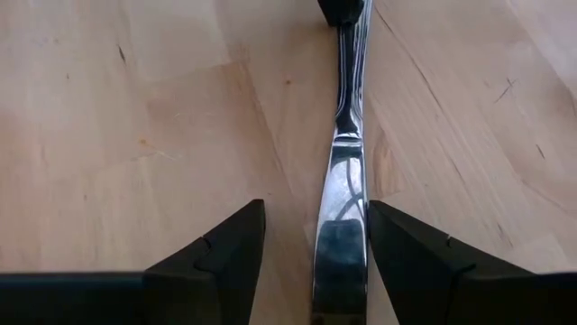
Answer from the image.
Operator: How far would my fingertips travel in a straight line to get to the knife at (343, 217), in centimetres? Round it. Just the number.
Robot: 2
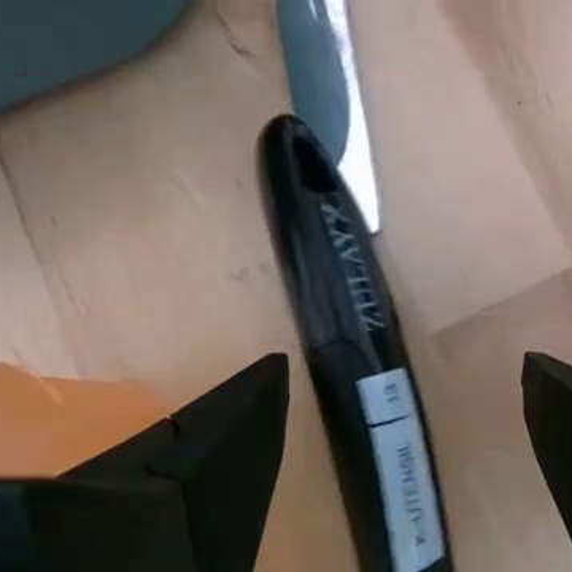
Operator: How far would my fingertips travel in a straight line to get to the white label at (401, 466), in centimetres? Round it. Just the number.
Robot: 2
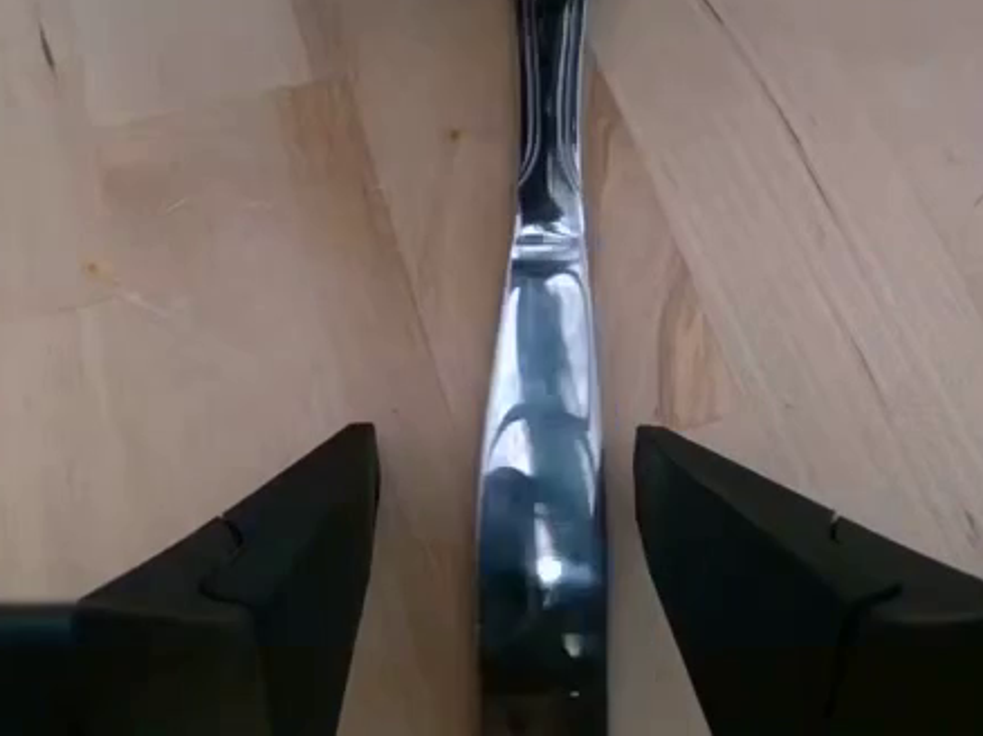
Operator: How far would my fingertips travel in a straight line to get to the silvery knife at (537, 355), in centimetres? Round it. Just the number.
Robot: 2
